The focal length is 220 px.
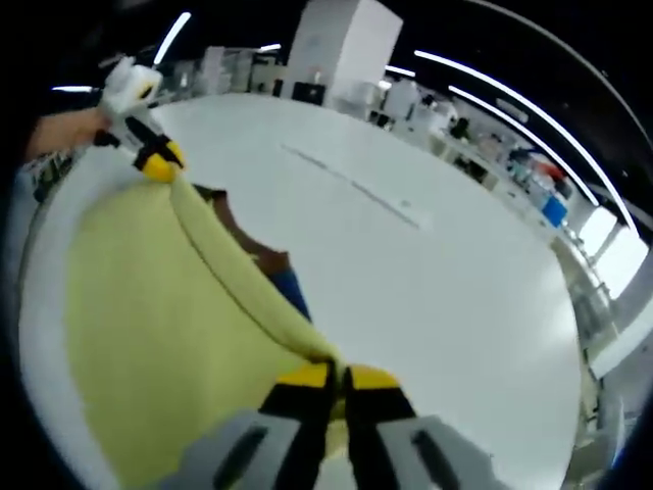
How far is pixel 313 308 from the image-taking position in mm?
153

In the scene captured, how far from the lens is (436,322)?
16.9 centimetres

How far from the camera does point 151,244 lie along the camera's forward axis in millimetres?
129

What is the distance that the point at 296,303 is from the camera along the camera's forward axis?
0.148 meters

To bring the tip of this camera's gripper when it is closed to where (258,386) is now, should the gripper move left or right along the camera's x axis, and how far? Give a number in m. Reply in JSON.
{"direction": "left", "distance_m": 0.051}

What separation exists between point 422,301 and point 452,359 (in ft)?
0.199

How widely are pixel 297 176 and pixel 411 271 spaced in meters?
0.201

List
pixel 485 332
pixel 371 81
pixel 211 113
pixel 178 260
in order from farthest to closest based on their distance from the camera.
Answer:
pixel 371 81
pixel 211 113
pixel 485 332
pixel 178 260

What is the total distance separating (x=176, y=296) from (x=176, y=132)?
0.526 metres

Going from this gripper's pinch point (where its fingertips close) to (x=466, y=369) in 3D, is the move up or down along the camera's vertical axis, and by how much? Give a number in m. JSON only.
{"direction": "down", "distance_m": 0.035}

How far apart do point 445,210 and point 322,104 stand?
8.140 ft

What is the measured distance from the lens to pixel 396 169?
16.10 inches

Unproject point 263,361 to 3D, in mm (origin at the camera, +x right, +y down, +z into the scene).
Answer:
(-39, 55, 106)

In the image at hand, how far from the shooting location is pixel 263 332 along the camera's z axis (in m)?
0.118

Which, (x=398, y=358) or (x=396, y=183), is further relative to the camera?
(x=396, y=183)

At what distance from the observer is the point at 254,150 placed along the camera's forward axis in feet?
1.053

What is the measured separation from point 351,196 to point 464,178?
1.923ft

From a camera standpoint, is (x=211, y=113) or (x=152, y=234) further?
(x=211, y=113)

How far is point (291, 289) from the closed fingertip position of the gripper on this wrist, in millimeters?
59

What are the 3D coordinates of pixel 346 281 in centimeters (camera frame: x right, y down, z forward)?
(1.1, 1.6, 17.8)

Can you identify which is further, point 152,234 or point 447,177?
point 447,177

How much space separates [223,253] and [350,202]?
17.7 cm

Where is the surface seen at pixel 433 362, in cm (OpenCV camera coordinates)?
(7.7, 7.8, 14.1)

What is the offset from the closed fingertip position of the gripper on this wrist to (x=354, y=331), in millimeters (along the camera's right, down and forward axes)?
(4, -6, 21)

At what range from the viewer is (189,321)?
10.6 centimetres

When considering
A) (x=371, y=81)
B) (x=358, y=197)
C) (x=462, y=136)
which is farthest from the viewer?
(x=462, y=136)

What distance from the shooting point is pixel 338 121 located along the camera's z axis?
25.59 inches
